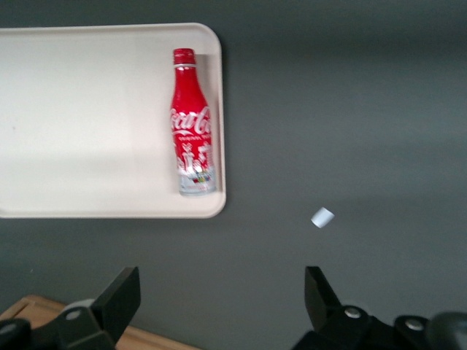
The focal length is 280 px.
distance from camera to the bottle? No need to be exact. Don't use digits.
Thirty-seven centimetres
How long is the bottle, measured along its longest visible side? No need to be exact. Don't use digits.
Nineteen centimetres
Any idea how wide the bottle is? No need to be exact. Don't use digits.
Five centimetres
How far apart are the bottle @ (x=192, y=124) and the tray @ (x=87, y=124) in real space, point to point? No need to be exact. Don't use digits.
Seventeen centimetres
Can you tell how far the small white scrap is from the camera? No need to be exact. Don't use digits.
Forty-three centimetres
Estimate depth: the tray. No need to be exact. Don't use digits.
Forty-one centimetres
